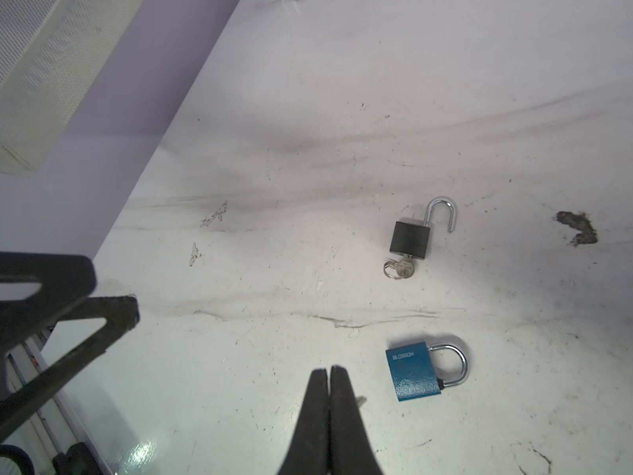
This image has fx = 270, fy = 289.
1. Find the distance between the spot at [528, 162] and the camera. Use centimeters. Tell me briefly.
That's 23.2 cm.
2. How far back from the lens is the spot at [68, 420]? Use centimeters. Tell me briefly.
Around 36.4 cm.
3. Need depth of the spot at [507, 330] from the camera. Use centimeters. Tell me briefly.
That's 21.1 cm.
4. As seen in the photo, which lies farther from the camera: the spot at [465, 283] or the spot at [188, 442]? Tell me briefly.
The spot at [188, 442] is deeper.
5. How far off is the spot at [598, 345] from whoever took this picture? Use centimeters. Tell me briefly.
That's 18.9 cm.
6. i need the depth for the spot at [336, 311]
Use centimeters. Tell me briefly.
That's 26.6 cm.
